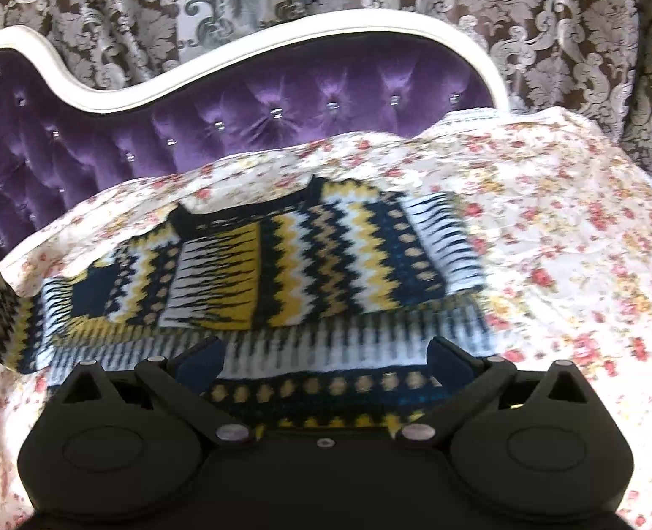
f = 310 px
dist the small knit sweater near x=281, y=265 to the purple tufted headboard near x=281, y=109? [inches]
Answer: 11.4
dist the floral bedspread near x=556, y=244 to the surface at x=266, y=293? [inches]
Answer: 10.8
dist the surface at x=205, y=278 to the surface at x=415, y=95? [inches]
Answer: 15.5
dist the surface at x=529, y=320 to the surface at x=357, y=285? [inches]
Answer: 5.5
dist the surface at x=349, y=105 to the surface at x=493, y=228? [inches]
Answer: 11.2
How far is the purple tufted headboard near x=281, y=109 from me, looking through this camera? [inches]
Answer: 16.9
